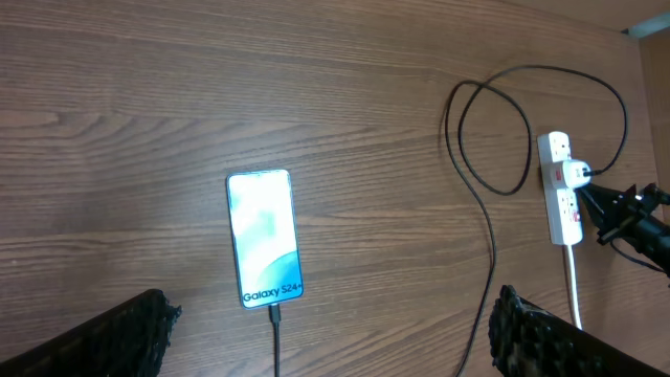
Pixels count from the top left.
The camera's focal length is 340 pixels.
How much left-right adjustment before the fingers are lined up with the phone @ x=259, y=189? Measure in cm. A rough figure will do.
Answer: Left: 9 centimetres.
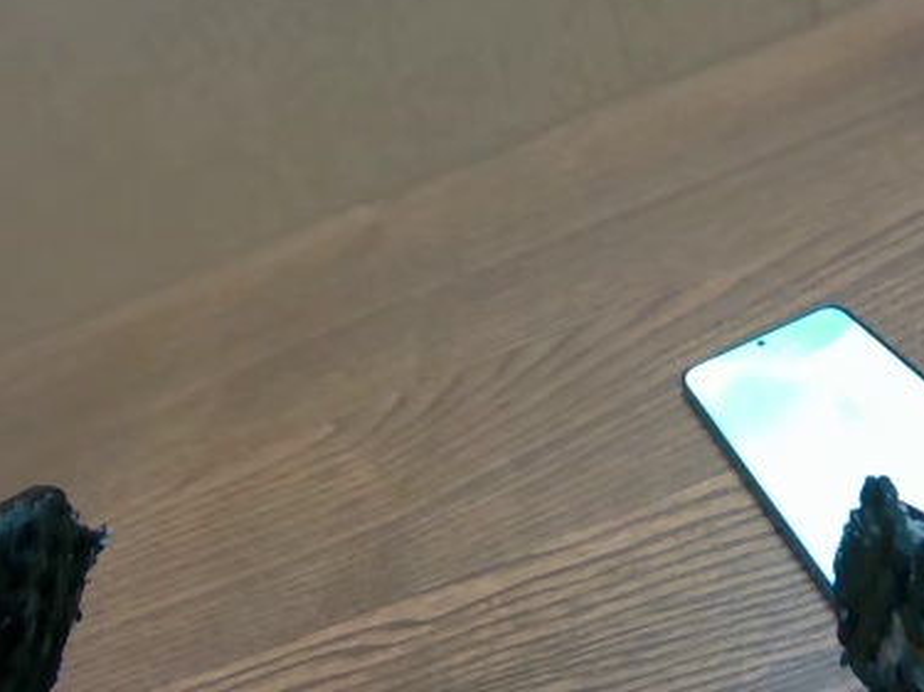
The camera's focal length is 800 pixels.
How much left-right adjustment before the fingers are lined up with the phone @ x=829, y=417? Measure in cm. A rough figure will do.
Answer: Right: 13 centimetres.
